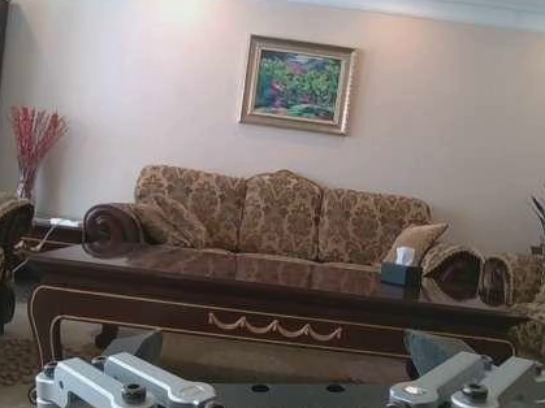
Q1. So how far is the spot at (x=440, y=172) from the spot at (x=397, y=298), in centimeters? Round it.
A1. ~234 cm

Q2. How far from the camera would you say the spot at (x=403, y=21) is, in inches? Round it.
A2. ~151 in

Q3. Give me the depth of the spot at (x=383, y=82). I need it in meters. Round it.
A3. ~3.82 m

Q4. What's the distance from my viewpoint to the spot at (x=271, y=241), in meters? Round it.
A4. ~3.44 m

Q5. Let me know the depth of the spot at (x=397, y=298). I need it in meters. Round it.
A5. ~1.71 m

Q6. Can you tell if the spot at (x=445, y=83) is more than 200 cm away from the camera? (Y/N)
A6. Y

